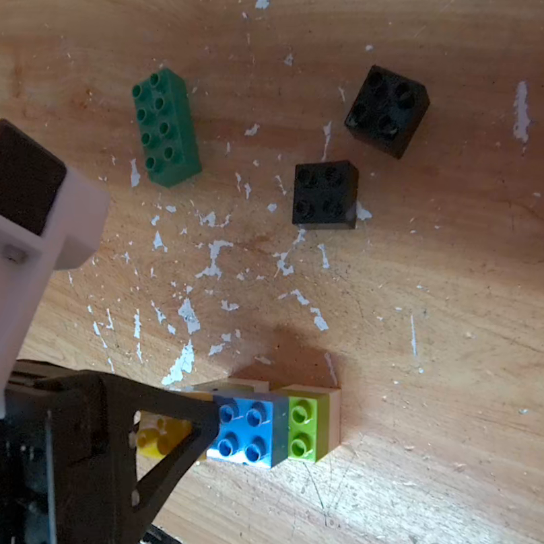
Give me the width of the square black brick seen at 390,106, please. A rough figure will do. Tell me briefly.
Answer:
The square black brick seen at 390,106 is approximately 4 cm in width.
